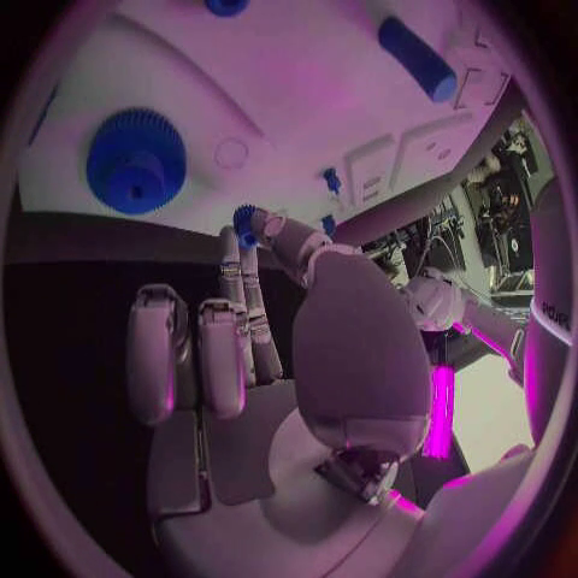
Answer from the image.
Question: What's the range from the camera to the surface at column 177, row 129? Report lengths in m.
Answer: Around 0.061 m.

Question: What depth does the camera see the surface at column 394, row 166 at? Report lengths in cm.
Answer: Maybe 15.3 cm.

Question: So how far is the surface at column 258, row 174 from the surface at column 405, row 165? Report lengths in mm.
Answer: My estimate is 181 mm.

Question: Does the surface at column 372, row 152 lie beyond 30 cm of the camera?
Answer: No.

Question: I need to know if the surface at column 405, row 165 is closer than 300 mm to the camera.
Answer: Yes.

